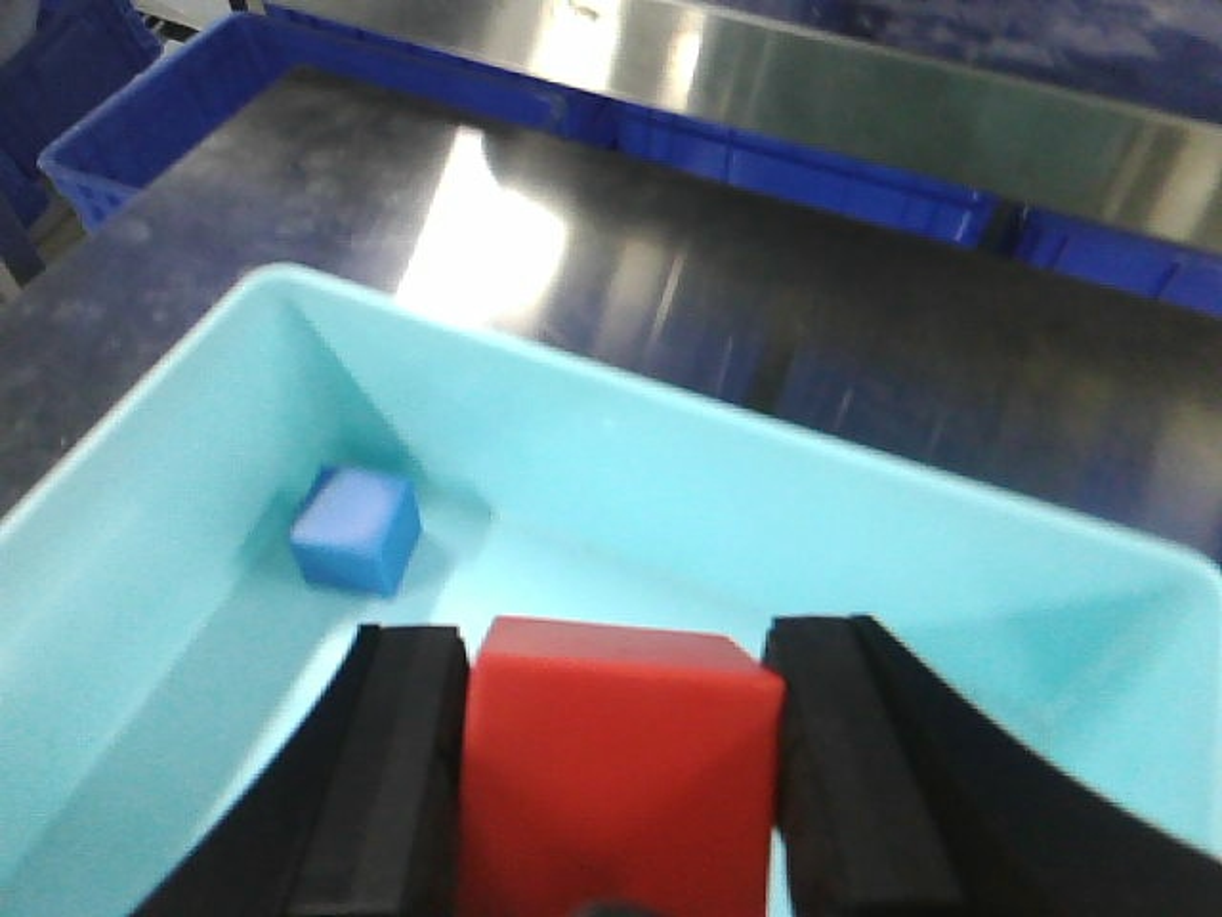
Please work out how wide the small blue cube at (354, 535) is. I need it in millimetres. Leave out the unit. 47
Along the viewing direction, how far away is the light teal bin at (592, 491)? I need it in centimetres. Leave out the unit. 34.7
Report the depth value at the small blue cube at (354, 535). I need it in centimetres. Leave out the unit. 33.8
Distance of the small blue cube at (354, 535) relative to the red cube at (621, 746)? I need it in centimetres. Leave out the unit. 25.6
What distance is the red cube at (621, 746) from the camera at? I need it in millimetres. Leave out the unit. 100
